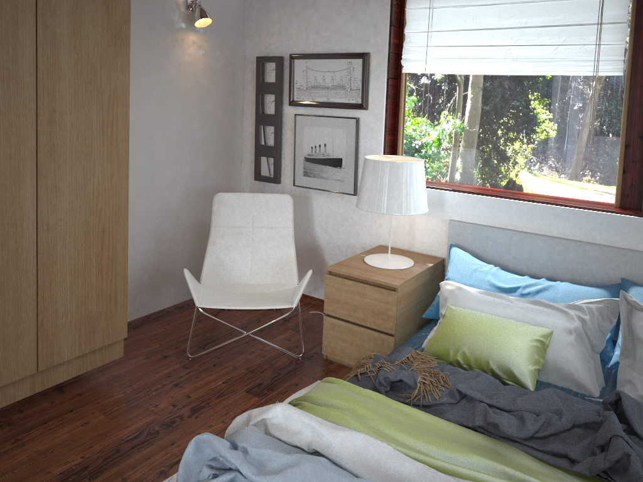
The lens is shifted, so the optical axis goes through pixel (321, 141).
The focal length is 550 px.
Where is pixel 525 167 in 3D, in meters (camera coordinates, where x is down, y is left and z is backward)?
(0.14, -1.15, -3.07)

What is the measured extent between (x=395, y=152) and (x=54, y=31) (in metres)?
2.09

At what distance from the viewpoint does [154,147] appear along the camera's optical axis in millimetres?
3436

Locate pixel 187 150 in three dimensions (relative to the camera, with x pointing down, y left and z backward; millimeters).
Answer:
(58, 895, -3658)

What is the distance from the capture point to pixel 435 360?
7.34 ft

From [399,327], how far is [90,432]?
1457 mm

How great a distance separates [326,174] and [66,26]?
188 centimetres

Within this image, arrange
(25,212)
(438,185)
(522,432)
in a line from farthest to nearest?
(438,185), (25,212), (522,432)

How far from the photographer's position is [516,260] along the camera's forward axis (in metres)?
2.95

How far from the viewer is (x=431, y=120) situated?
3.38 metres

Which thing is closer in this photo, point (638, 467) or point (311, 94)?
point (638, 467)

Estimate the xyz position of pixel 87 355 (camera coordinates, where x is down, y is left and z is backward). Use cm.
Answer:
(99, 108, -253)

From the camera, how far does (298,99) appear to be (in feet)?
12.3

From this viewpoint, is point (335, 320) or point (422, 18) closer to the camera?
point (335, 320)

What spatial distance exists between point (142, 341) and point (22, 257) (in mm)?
1146

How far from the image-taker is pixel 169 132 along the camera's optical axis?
3.52 meters

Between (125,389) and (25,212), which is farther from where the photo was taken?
(125,389)

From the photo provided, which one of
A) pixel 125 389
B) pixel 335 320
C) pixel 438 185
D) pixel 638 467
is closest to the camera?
pixel 638 467

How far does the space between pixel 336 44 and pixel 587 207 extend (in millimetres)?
1778

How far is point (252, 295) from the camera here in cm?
313

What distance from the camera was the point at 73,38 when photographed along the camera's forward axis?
7.59 feet

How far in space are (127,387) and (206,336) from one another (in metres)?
0.64

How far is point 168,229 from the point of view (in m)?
3.58
